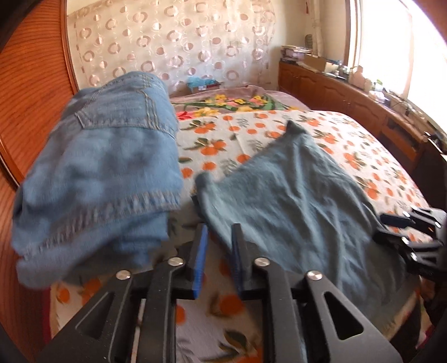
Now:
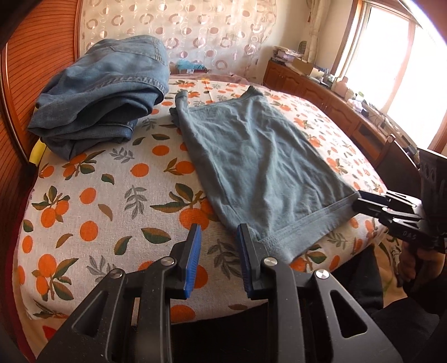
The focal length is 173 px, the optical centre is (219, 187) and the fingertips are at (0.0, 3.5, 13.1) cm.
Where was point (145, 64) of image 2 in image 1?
[132, 149]
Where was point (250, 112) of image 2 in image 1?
[300, 172]
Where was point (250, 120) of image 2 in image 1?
[303, 190]
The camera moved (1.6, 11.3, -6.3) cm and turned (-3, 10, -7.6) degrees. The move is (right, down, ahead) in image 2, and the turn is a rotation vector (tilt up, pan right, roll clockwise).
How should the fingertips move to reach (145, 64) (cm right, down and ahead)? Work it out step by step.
In image 1: (132, 149)
Lens distortion: too large to triangulate
Estimated depth ≈ 15.9 cm
Right of the camera ≈ -9.1 cm
Down from the camera ≈ -15.2 cm
From the fingertips = (right, down, depth) - fingertips = (-9.1, -15.2, 15.9) - (0.0, 3.5, 13.1) = (-9.1, -18.7, 2.8) cm
Would closing now pinch that exact spot? no
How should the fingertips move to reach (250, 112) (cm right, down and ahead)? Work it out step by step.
In image 1: (300, 172)
Lens distortion: too large to triangulate
Estimated depth ≈ 29.0 cm
Right of the camera ≈ 5.7 cm
Down from the camera ≈ -13.7 cm
From the fingertips = (right, down, depth) - fingertips = (5.7, -13.7, 29.0) - (0.0, 3.5, 13.1) = (5.7, -17.2, 15.9) cm
Would closing now pinch that exact spot? no
